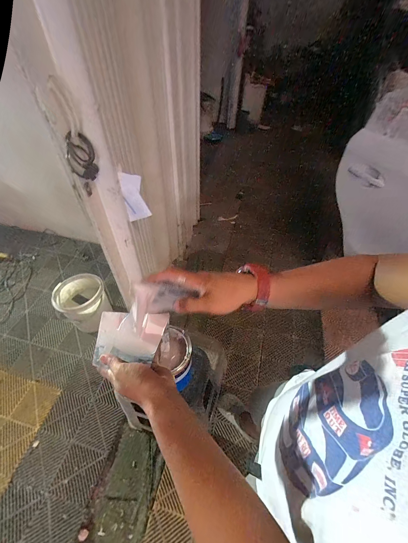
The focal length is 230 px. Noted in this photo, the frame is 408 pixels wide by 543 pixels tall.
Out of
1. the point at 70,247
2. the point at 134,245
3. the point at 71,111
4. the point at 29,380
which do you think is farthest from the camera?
the point at 70,247

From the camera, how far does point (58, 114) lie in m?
0.58

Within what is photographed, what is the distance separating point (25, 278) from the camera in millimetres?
1823

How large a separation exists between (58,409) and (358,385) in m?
1.52

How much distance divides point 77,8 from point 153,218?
3.791 ft

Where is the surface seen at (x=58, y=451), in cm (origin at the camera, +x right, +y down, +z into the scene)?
(-71.4, 88.5, 114.5)

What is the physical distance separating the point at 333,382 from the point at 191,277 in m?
0.24

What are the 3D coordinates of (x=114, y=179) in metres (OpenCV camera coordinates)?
(-0.292, -0.300, 0.762)

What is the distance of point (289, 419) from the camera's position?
1.205ft

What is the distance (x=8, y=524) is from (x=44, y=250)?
5.581 feet

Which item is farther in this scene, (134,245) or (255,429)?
(255,429)

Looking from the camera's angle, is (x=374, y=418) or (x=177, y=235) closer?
(x=374, y=418)

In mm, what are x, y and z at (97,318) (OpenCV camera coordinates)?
(-658, 288, 1440)

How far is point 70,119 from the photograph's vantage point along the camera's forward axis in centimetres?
59.1

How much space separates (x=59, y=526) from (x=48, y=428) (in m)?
0.40

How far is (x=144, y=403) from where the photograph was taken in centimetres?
33.1

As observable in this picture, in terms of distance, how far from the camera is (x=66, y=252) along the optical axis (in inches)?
77.15

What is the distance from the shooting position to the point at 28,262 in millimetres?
1927

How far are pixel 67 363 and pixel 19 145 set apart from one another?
145.1cm

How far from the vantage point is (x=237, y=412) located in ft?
4.11

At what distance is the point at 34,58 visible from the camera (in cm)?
65.5

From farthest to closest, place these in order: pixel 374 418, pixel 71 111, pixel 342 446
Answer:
pixel 71 111 > pixel 342 446 > pixel 374 418

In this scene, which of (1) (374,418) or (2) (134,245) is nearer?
(1) (374,418)
